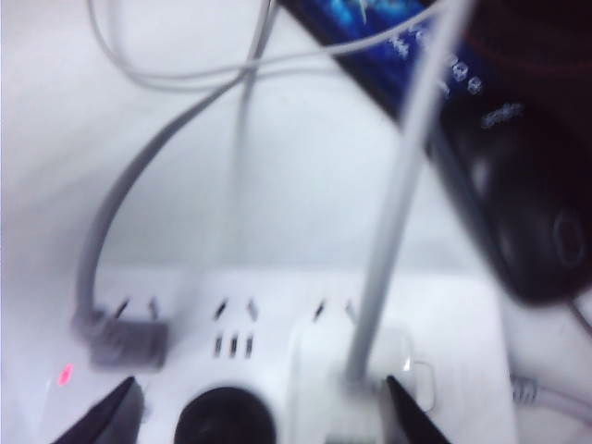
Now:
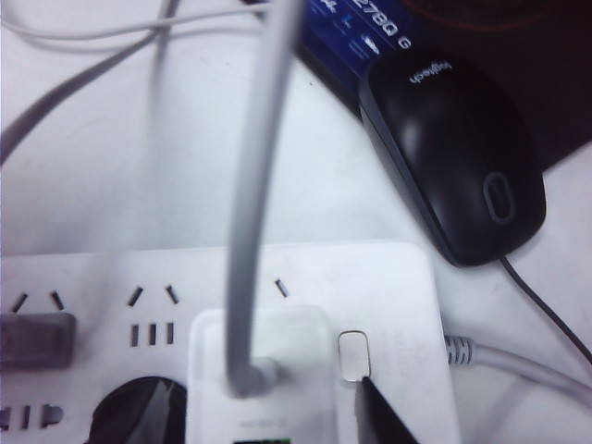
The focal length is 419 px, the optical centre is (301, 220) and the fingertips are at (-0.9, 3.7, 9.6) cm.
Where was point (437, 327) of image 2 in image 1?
[503, 364]
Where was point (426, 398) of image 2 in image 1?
[489, 432]
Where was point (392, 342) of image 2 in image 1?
[458, 375]
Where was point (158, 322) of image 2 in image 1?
[239, 336]
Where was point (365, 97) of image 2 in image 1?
[437, 136]
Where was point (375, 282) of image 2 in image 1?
[443, 315]
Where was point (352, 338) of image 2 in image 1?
[420, 368]
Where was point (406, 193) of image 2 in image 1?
[474, 230]
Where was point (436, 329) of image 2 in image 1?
[501, 366]
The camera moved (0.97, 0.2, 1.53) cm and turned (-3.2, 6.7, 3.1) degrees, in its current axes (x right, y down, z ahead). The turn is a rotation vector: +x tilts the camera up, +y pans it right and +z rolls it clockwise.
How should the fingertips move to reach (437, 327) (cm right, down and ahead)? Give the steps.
In image 1: (503, 364)
Lens distortion: small, but the shift is too small to rely on once the turn is undone
Estimated depth ≈ 16.7 cm
Right of the camera = (x - centre x) × depth / focal length = (437 - 301) × 16.7 / 419 = 5.4 cm
Down from the camera = (y - centre y) × depth / focal length = (327 - 220) × 16.7 / 419 = 4.3 cm
Offset = (right, down, depth) - fingertips = (5.4, 4.3, 16.7) - (-0.9, 3.7, 9.6) = (6.3, 0.6, 7.1) cm
Is that point where the fingertips would close? no
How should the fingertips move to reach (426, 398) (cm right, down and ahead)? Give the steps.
In image 1: (489, 432)
Lens distortion: small, but the shift is too small to rely on once the turn is undone
Estimated depth ≈ 15.7 cm
Right of the camera = (x - centre x) × depth / focal length = (426 - 301) × 15.7 / 419 = 4.7 cm
Down from the camera = (y - centre y) × depth / focal length = (398 - 220) × 15.7 / 419 = 6.7 cm
Offset = (right, down, depth) - fingertips = (4.7, 6.7, 15.7) - (-0.9, 3.7, 9.6) = (5.6, 3.0, 6.1) cm
Is that point where the fingertips would close? no
